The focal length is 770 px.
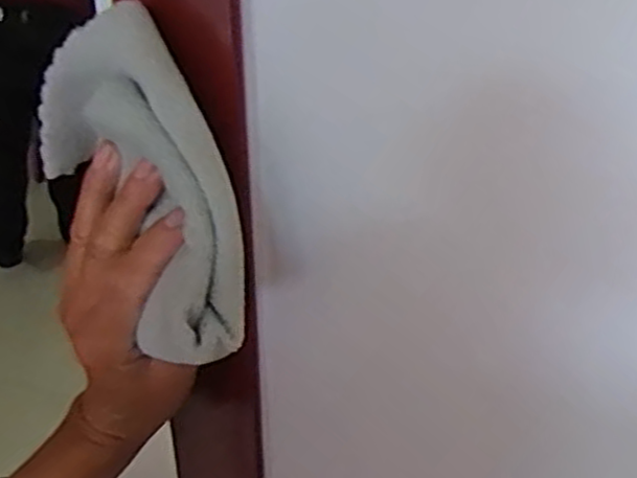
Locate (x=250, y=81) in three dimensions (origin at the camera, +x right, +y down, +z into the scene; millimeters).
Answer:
(-30, -70, 341)

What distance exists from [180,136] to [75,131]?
0.078m

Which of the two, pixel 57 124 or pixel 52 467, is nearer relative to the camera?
pixel 57 124

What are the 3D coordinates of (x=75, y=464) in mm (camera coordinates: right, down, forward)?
(-127, 119, 413)

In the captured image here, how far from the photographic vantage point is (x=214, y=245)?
32.5 centimetres

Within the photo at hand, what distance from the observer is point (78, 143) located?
38.0 centimetres

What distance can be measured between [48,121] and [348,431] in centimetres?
22.6

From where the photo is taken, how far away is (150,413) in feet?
1.348

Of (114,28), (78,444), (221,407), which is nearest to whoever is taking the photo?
(114,28)

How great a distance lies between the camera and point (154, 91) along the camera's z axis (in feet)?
1.071

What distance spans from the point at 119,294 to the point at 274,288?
0.259ft

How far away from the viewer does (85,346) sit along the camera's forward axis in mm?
371

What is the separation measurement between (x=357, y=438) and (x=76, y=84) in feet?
0.777

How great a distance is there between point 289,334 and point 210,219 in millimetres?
101

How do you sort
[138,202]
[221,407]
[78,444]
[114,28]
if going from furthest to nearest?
[221,407], [78,444], [138,202], [114,28]

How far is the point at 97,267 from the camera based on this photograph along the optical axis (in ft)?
1.193

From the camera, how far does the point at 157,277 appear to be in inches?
13.84

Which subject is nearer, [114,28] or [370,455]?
[114,28]

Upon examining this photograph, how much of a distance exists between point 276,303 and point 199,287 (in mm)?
81

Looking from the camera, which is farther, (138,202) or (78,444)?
(78,444)

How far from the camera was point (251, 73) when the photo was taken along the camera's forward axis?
33.9cm

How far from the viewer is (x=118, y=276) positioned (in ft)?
1.152

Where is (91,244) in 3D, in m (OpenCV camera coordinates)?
(-0.106, 0.002, 0.365)
